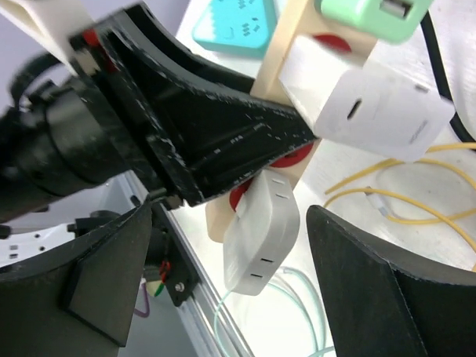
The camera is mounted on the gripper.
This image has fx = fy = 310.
With the camera turning leftward, would whatever is at the centre of the current view leave the shot earlier or later than the green plug near (386, 9)? later
If this image were split down the middle into two tiles, which tile would lack the green plug near (386, 9), left or right? left
